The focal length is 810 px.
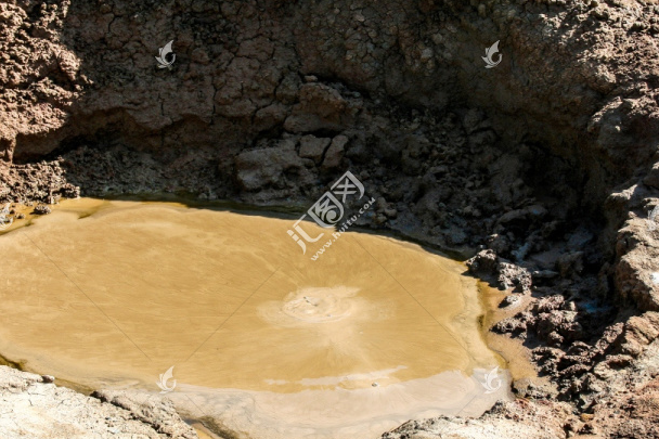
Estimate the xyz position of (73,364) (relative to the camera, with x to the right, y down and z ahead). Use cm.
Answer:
(-197, 112, 622)

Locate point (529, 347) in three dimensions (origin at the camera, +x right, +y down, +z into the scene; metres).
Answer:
(1.63, 1.04, 6.58)

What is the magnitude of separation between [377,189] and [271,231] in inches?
52.0

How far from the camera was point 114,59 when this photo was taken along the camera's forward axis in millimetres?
9229

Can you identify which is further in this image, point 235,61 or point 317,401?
point 235,61

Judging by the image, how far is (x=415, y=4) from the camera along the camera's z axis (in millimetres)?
8909

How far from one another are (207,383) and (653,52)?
5.09 m

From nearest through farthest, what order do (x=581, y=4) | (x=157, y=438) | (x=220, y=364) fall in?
(x=157, y=438), (x=220, y=364), (x=581, y=4)

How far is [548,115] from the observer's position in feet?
26.5

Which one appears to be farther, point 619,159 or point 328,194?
point 328,194

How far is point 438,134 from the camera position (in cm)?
882

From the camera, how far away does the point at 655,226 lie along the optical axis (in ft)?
21.6

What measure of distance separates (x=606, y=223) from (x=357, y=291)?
2.36 m

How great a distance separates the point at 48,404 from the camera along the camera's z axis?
208 inches

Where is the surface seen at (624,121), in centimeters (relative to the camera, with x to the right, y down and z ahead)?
(270, -89, 737)

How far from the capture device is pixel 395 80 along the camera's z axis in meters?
9.04

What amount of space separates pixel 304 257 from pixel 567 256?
244 cm

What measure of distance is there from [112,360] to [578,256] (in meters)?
4.08

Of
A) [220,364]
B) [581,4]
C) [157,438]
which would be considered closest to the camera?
[157,438]

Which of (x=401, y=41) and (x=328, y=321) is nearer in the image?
(x=328, y=321)

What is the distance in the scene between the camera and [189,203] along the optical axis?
8892mm

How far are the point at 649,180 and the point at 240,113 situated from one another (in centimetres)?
447

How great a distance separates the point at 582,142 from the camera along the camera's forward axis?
7821mm
